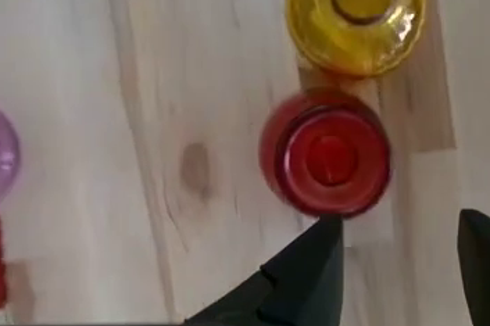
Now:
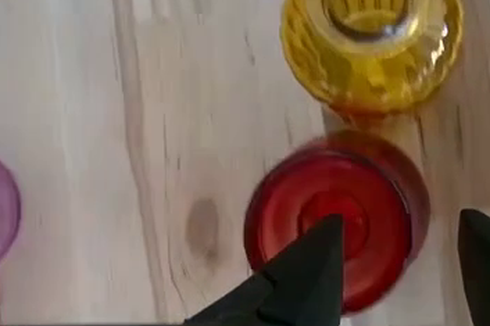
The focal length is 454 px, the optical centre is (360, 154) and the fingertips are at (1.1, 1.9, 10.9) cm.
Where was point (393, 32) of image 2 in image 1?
[378, 18]
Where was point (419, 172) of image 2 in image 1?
[378, 121]
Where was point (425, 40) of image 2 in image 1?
[399, 24]
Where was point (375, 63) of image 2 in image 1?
[363, 40]
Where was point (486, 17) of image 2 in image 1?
out of view
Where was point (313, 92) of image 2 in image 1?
[308, 58]
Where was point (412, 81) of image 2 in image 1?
[387, 54]
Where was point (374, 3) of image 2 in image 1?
out of view
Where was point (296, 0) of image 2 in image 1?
out of view
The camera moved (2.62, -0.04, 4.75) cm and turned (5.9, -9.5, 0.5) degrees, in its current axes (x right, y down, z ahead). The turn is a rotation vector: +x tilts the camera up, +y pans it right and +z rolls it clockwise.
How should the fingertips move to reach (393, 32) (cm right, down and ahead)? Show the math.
In image 1: (378, 18)
Lens distortion: small
Without the rotation = (378, 18) rotated by (-5.9, 9.5, -0.5) degrees = (452, 65)
Parallax in x = 452 - 393 = 59 px
Pixels from centre = 452 - 360 = 92 px
Depth = (focal length × move right - pixels from centre × move ahead) / parallax = (454 × 2.62 - 92 × 4.75) / 59 = (1189.48 - 437) / 59 = 752.48 / 59 = 12.8 cm
Right of the camera = (x - centre x) × depth / focal length = (393 - 360) × 12.8 / 454 = 0.9 cm
Down from the camera = (y - centre y) × depth / focal length = (32 - 154) × 12.8 / 454 = -3.4 cm
From the fingertips = (right, down, depth) - fingertips = (0.9, -3.4, 12.8) - (1.1, 1.9, 10.9) = (-0.2, -5.3, 1.9) cm
Would the fingertips close on that exact spot? no
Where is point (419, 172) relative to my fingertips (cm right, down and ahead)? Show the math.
In image 1: (378, 121)
Lens distortion: small
Without the rotation = (378, 121) rotated by (-5.9, 9.5, -0.5) degrees = (454, 167)
Parallax in x = 454 - 419 = 35 px
Pixels from centre = 454 - 360 = 94 px
Depth = (focal length × move right - pixels from centre × move ahead) / parallax = (454 × 2.62 - 94 × 4.75) / 35 = (1189.48 - 446.5) / 35 = 742.98 / 35 = 21.2 cm
Right of the camera = (x - centre x) × depth / focal length = (419 - 360) × 21.2 / 454 = 2.8 cm
Down from the camera = (y - centre y) × depth / focal length = (172 - 154) × 21.2 / 454 = 0.8 cm
From the fingertips = (right, down, depth) - fingertips = (2.8, 0.8, 21.2) - (1.1, 1.9, 10.9) = (1.7, -1.1, 10.3) cm
Would the fingertips close on that exact spot? no
